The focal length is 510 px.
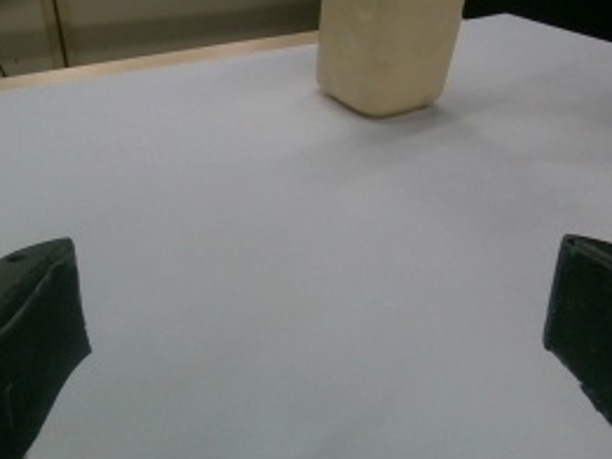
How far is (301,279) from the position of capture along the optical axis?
23.3 centimetres

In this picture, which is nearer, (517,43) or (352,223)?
(352,223)

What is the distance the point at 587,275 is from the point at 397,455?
107mm

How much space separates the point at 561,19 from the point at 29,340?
3.608 feet

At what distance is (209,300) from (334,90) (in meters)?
0.23

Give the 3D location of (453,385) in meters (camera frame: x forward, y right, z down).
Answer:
(0.194, 0.054, 0.058)

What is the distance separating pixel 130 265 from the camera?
0.23 m

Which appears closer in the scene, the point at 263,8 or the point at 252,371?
the point at 252,371

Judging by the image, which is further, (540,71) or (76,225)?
(540,71)

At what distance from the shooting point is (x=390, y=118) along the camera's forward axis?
0.39 meters

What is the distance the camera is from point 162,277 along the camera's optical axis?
0.23 metres

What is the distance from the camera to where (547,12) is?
39.07 inches

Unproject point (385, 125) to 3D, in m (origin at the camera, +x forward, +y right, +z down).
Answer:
(0.377, 0.057, -0.076)

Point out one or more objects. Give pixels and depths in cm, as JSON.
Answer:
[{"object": "cup", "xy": [392, 24], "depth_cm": 33.7}]

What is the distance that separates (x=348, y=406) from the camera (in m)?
0.18

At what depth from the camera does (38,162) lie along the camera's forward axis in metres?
0.29

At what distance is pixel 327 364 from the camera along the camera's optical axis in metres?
0.20

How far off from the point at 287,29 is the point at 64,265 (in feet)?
6.20
